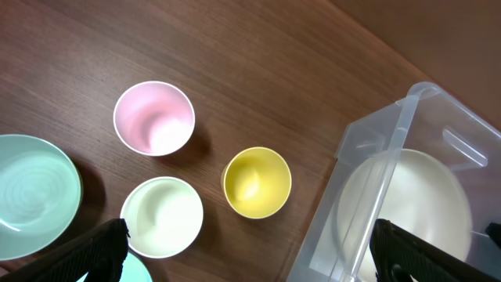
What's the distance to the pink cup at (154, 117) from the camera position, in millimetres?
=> roughly 330 mm
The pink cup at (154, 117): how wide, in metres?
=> roughly 0.078 m
